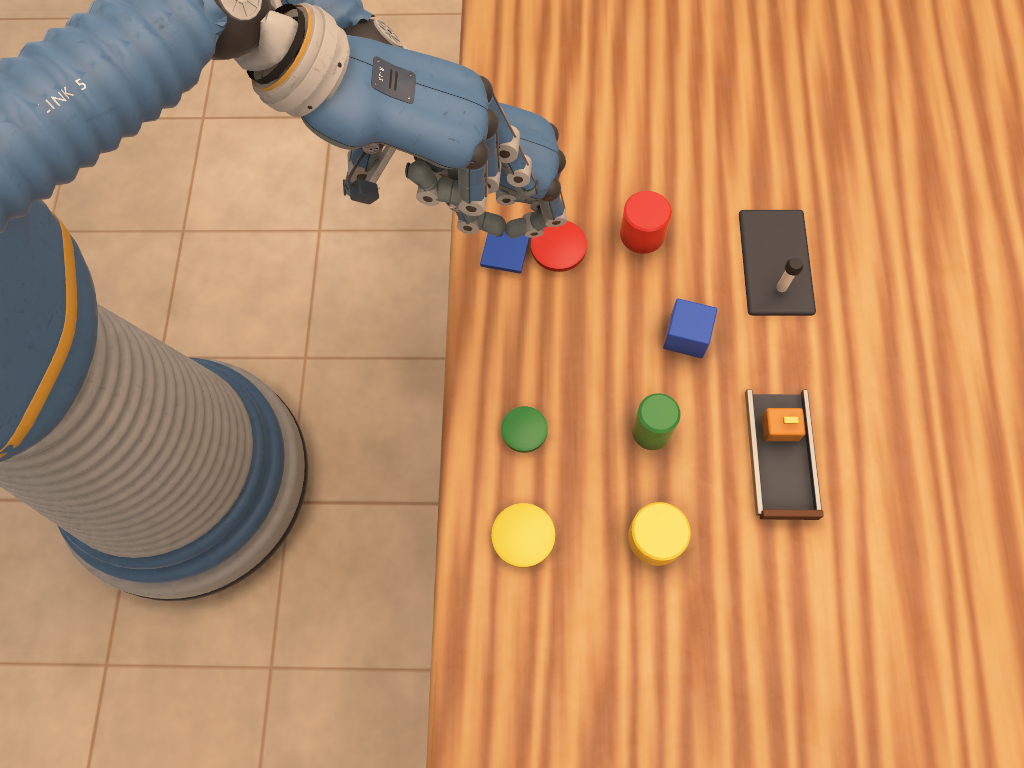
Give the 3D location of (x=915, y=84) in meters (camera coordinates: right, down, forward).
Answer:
(0.666, -0.494, 1.370)

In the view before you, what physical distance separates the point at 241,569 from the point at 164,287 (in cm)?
88.6

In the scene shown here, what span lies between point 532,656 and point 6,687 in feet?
5.20

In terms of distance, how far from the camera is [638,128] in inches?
53.40

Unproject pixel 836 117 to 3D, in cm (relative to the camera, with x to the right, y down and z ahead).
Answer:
(52.9, -43.4, 135.2)

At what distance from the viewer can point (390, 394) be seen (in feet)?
7.29

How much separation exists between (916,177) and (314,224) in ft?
5.41

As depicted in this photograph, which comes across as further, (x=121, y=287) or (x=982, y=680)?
(x=121, y=287)

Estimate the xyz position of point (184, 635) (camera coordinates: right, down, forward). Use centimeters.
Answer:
(-79.6, 61.2, 201.8)

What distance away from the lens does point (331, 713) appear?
76.59 inches

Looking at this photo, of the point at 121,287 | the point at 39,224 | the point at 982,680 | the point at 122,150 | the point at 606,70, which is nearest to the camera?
the point at 982,680

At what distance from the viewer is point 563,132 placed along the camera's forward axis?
1.36 metres

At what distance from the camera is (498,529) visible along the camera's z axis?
1.12 m

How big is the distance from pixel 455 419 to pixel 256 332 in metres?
1.29

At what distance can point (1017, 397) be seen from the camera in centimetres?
117.6

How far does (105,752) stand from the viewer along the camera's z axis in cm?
193.1

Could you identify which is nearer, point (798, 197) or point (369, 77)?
point (369, 77)

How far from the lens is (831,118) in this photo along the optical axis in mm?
1352

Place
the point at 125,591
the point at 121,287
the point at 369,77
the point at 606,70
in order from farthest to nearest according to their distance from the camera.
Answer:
1. the point at 121,287
2. the point at 125,591
3. the point at 606,70
4. the point at 369,77

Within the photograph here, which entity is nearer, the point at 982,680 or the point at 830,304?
the point at 982,680

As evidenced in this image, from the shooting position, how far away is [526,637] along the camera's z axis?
1082 mm

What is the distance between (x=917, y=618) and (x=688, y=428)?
0.38 meters

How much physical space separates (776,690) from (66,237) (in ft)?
4.03
